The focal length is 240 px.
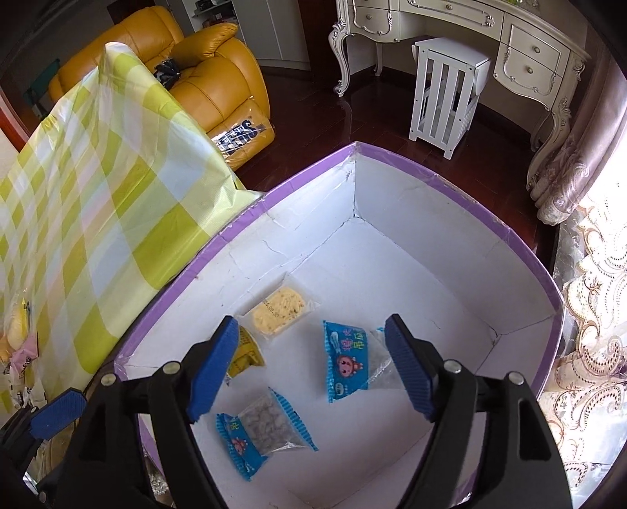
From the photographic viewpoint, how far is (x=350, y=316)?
24.5 centimetres

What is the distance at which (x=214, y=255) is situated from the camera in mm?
179

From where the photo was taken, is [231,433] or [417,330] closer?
[231,433]

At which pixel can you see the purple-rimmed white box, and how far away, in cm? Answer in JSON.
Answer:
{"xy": [450, 187], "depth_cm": 16.4}

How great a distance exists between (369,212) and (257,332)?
0.182m

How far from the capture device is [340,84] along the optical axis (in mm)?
1142

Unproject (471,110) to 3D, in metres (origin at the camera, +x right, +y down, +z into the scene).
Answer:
(0.726, -0.674, 0.770)

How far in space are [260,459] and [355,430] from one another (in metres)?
0.097

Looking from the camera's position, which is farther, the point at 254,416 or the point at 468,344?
the point at 468,344

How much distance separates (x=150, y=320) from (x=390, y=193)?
9.51 inches

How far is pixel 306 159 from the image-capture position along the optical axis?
1.006 metres

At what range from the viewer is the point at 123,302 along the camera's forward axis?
136 mm

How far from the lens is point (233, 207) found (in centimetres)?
16.4

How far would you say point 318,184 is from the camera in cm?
20.4

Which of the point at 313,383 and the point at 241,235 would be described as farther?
the point at 313,383

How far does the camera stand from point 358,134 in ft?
3.412

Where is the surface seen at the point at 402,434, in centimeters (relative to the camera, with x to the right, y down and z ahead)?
(9.1, 17.8, 18.4)

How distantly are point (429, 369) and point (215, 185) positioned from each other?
0.168 m
